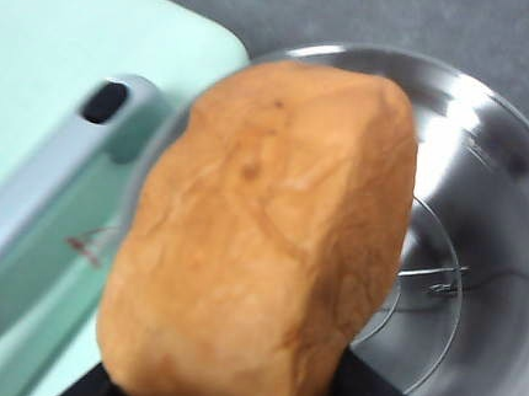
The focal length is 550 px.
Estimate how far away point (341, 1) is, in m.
0.408
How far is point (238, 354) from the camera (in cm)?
8.4
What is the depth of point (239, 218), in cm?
8.8
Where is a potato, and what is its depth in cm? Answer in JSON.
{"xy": [263, 261], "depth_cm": 8.4}
